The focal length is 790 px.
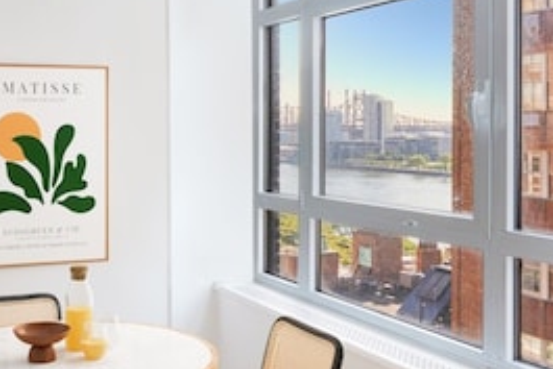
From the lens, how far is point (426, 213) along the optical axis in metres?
3.48

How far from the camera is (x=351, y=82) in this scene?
402cm

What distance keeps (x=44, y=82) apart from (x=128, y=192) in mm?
774

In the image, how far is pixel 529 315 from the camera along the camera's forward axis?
10.0ft

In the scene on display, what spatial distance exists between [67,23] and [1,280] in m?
1.43

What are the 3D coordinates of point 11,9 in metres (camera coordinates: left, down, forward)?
(1.40, -0.93, 4.01)

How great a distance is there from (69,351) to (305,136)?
2.07m

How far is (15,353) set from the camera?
259 cm

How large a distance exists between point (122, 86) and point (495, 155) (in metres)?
2.09

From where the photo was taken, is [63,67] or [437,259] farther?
[63,67]

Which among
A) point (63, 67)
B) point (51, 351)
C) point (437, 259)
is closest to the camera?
point (51, 351)

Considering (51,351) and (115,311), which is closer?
(51,351)

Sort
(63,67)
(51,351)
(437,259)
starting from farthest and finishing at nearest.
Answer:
(63,67) > (437,259) > (51,351)

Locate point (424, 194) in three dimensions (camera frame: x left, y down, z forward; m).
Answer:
(-0.61, 0.04, 3.54)

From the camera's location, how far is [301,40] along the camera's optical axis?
4300 mm

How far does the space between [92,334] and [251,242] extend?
2078mm

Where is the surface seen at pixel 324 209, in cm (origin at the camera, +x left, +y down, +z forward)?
(-23, 13, 415)

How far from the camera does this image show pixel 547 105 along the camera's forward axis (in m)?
2.97

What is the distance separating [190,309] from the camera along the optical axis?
4.55 metres

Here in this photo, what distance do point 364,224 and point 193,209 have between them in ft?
3.69

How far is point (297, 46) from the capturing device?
4.41 metres

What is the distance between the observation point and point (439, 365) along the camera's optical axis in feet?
10.4

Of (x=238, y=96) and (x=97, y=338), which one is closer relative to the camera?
(x=97, y=338)
